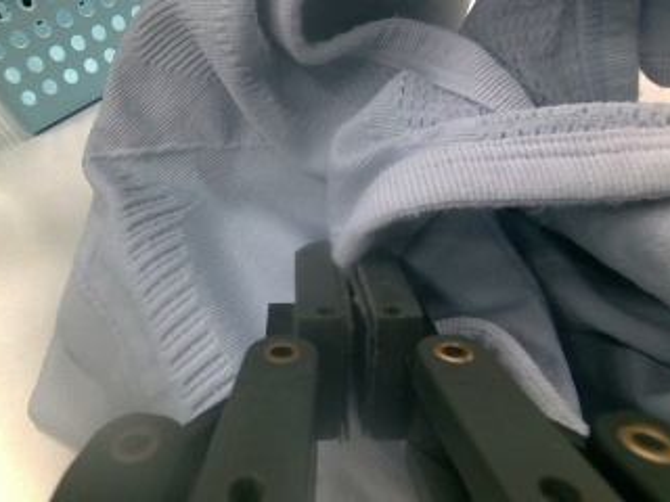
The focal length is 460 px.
Operator: How much farther from the viewer is the garment @ 202,187 than the point at 394,183?
Robot: 55 mm, approximately.
Operator: how about the perforated basket @ 24,53, is it farther than 500 mm from the camera
(Y/N)
Robot: N
Operator: What's the length of the vector from the point at 394,183 to the garment @ 202,187?
Robot: Roughly 77 mm in a straight line.
Operator: Distance of the point at 570,74 relative to the perforated basket @ 24,53?
Robot: I'd say 296 mm.
